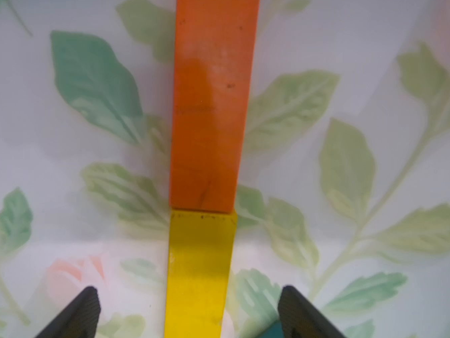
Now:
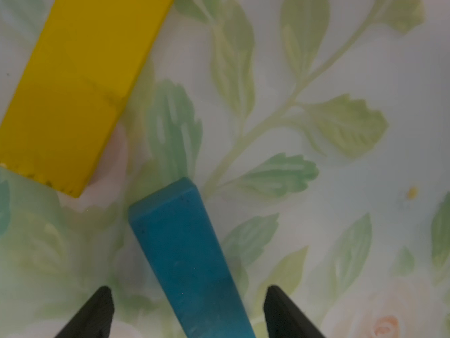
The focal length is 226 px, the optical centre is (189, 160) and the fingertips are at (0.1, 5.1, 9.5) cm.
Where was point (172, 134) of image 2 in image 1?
[258, 298]
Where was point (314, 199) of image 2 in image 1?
[410, 298]
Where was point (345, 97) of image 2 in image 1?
[418, 210]
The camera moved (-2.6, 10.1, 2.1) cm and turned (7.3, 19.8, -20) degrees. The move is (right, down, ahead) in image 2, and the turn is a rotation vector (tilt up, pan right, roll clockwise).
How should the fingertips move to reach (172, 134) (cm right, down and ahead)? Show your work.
Match in image 1: (258, 298)
Lens distortion: small, but non-square pixels can throw off triangulation
Estimated depth ≈ 9.8 cm
Right of the camera = (x - centre x) × depth / focal length = (172 - 189) × 9.8 / 226 = -0.7 cm
Down from the camera = (y - centre y) × depth / focal length = (134 - 160) × 9.8 / 226 = -1.1 cm
Offset = (right, down, depth) - fingertips = (-0.7, -1.1, 9.8) - (0.1, 5.1, 9.5) = (-0.8, -6.2, 0.3) cm
Between the fingers? no
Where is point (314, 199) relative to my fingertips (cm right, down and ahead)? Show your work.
Match in image 1: (410, 298)
Lens distortion: small
Corrected for the turn = (410, 298) rotated by (-7.3, -19.8, 20) degrees = (253, 357)
Parallax in y = 357 - 199 = 158 px
Pixels from centre = 357 - 160 = 197 px
Depth = (focal length × move down - pixels from centre × move ahead) / parallax = (226 × 10.1 - 197 × 2.1) / 158 = (2282.6 - 413.7) / 158 = 1868.9 / 158 = 11.8 cm
Right of the camera = (x - centre x) × depth / focal length = (314 - 189) × 11.8 / 226 = 6.5 cm
Down from the camera = (y - centre y) × depth / focal length = (199 - 160) × 11.8 / 226 = 2.0 cm
Offset = (right, down, depth) - fingertips = (6.5, 2.0, 11.8) - (0.1, 5.1, 9.5) = (6.4, -3.1, 2.3) cm
Between the fingers? no
